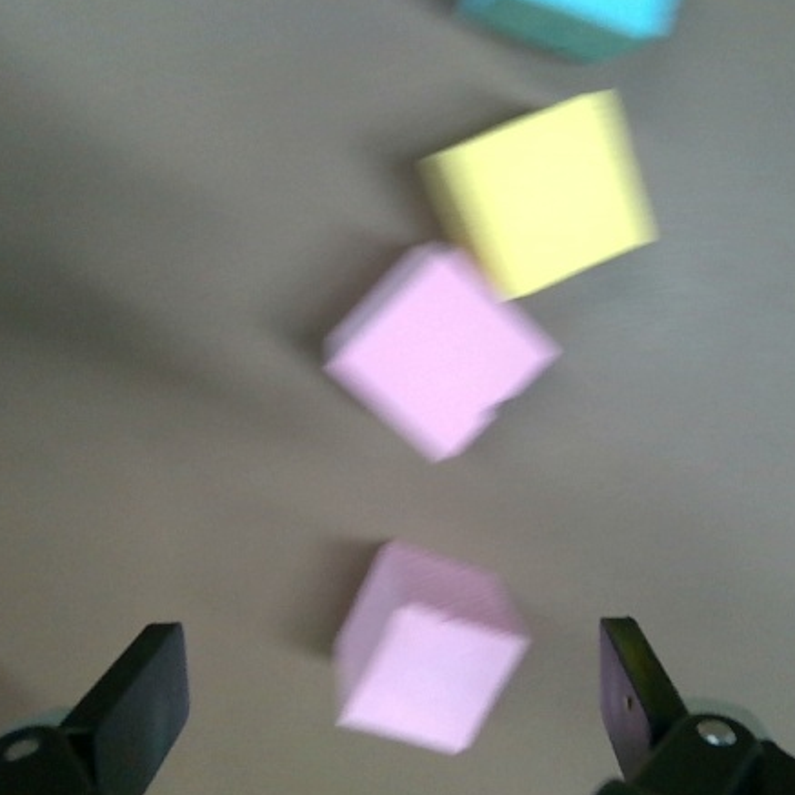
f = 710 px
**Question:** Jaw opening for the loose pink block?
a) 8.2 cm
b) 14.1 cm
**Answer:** a)

